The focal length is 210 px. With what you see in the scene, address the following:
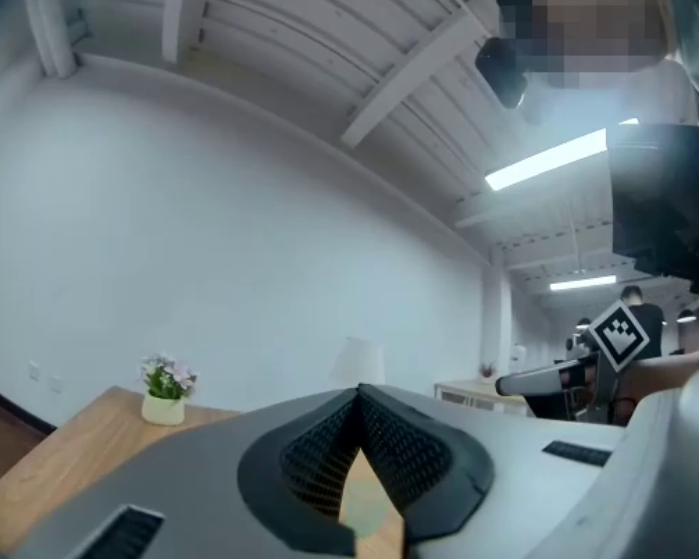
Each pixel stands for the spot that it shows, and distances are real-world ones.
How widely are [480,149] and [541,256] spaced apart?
7.056 feet

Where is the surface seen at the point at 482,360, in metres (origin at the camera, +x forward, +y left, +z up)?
(2.655, -1.959, -1.217)

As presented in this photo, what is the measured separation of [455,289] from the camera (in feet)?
8.04

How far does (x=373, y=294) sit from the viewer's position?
5.766 feet

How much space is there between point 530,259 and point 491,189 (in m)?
1.58

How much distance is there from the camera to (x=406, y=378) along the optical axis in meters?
1.85

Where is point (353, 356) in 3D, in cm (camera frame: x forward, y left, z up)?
(70.4, -1.3, -26.8)

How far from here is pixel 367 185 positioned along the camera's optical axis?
186.5 centimetres

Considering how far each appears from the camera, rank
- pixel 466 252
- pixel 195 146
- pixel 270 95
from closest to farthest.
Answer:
pixel 195 146 → pixel 270 95 → pixel 466 252

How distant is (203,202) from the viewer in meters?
1.15

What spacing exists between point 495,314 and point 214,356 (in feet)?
11.26

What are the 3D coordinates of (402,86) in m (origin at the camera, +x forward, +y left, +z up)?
(1.042, -0.326, 1.251)

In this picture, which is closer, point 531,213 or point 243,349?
point 243,349

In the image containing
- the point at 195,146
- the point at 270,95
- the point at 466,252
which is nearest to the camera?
the point at 195,146

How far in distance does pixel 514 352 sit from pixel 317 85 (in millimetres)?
4498

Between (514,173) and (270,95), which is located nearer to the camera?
(514,173)

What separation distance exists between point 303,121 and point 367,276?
4.539 feet

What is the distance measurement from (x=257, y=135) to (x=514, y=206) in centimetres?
249.8

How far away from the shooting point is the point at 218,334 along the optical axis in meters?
1.13

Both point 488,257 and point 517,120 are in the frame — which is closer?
point 517,120

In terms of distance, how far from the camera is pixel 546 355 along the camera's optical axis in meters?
4.48

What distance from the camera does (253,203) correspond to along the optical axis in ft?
4.33

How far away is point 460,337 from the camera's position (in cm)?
242.1
